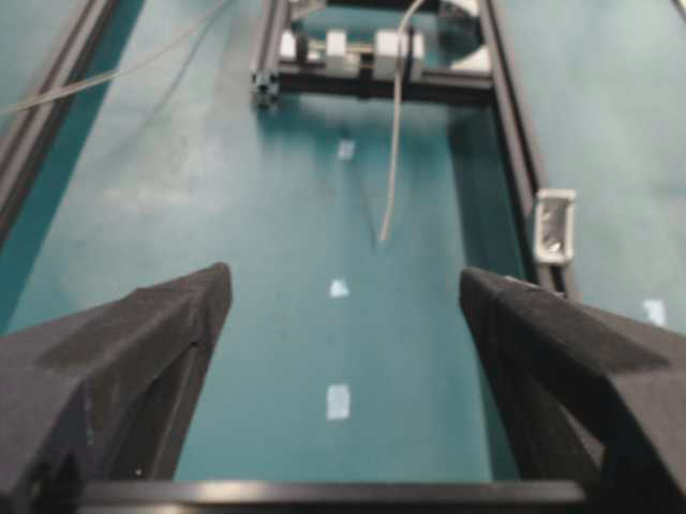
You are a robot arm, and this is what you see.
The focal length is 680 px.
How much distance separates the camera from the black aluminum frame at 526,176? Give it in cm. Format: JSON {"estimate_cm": 40.7}
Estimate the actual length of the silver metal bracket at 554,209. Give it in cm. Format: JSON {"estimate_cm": 3.9}
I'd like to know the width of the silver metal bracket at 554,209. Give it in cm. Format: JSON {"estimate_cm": 2.1}
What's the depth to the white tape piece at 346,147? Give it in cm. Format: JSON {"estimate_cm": 46.6}
